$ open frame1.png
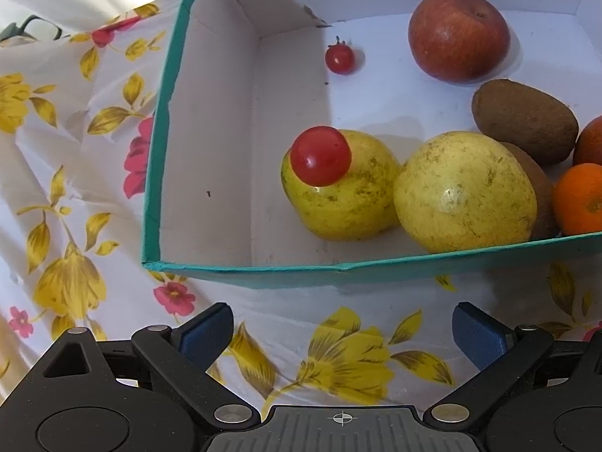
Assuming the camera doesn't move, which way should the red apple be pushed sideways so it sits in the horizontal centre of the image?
left
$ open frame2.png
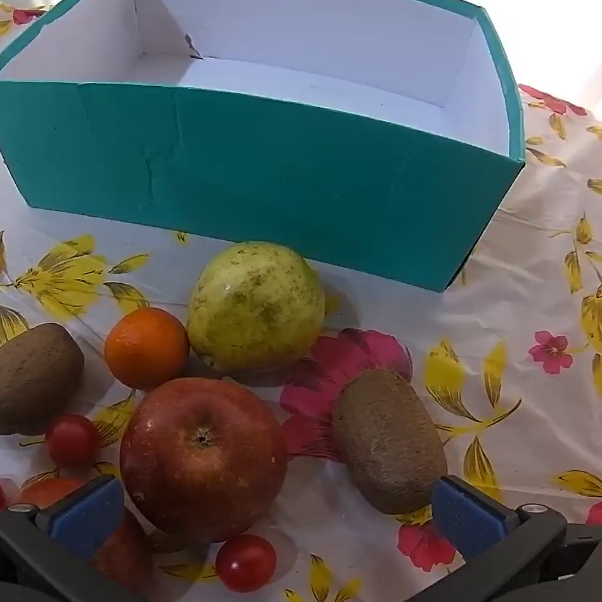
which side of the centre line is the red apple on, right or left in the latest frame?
left
